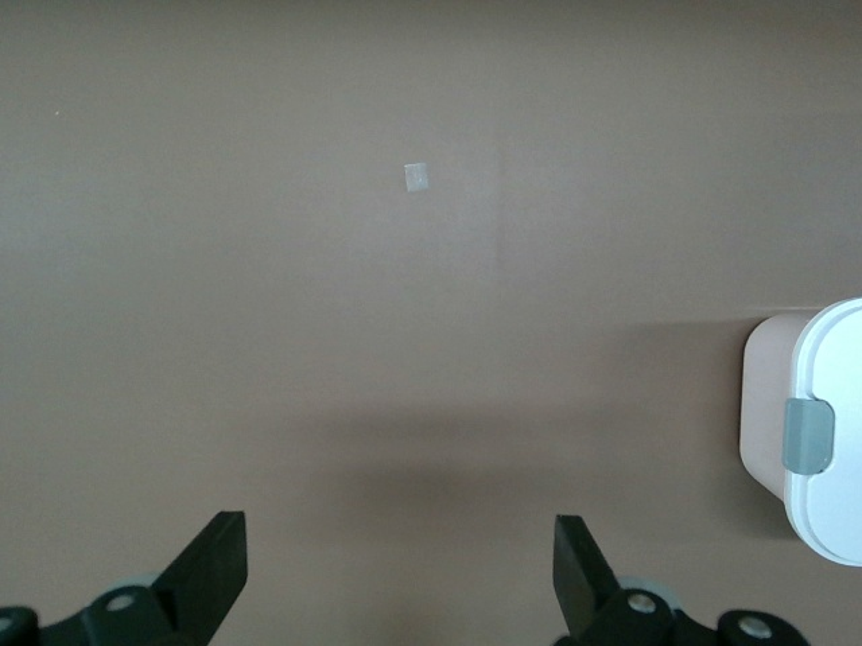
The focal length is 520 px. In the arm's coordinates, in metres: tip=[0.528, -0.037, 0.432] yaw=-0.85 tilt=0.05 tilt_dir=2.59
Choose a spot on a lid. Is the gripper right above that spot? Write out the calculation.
Lid: at (824, 407)
Going straight down, the gripper lands at: (443, 347)
Offset right in the picture ~ 0.323 m
Offset up in the picture ~ -0.037 m
Picture right, in the arm's axes = (cos(yaw), sin(yaw)) = (cos(-0.85), sin(-0.85)) = (0.660, -0.751)
Picture up, in the arm's axes = (-sin(yaw), cos(yaw)) = (0.751, 0.660)
Move = offset right * picture right + offset up * picture up = 0.323 * (0.660, -0.751) + (-0.037) * (0.751, 0.660) = (0.185, -0.267) m
Goal = tip + move = (0.528, -0.037) + (0.185, -0.267) = (0.713, -0.304) m
Distance to move = sqrt(0.185**2 + (-0.267)**2) = 0.325 m
Lined up (within 0.02 m)? 0.325 >= 0.02, so no
